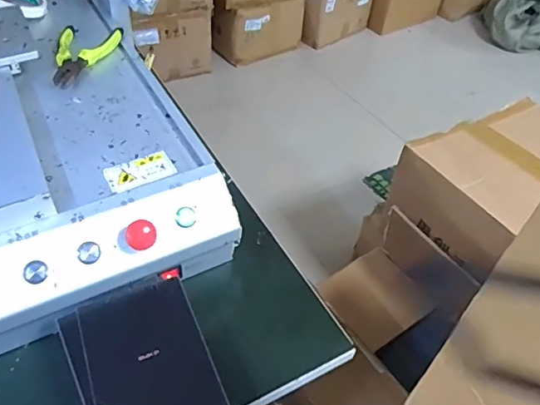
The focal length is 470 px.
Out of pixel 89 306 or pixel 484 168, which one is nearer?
pixel 89 306

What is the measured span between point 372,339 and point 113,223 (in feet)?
2.086

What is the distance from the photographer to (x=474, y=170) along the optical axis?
3.348 ft

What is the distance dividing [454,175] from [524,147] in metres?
0.187

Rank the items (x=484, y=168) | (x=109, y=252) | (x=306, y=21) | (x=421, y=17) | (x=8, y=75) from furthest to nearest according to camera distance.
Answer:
1. (x=421, y=17)
2. (x=306, y=21)
3. (x=484, y=168)
4. (x=8, y=75)
5. (x=109, y=252)

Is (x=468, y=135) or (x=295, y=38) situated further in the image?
(x=295, y=38)

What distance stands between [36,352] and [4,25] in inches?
17.01

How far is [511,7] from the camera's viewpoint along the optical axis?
8.156ft

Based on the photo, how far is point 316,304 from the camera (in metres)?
0.525

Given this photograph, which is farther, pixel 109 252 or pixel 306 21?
pixel 306 21

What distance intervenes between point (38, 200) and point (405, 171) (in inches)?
33.31

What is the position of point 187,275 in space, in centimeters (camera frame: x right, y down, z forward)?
(-9.7, 8.3, 53.4)

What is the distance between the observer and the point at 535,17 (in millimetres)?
2479

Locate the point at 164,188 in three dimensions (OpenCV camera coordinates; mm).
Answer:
(-110, -15, 476)

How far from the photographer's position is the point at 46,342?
48.2 centimetres

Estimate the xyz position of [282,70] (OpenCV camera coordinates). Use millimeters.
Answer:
(53, -641, 2254)

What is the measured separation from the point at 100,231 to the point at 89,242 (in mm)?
15

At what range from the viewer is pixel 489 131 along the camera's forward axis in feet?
3.589

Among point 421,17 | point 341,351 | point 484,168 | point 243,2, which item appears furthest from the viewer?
point 421,17

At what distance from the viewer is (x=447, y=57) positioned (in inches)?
97.55

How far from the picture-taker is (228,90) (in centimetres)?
217.3

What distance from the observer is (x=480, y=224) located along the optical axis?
0.968 m

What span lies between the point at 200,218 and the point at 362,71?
1.980 metres
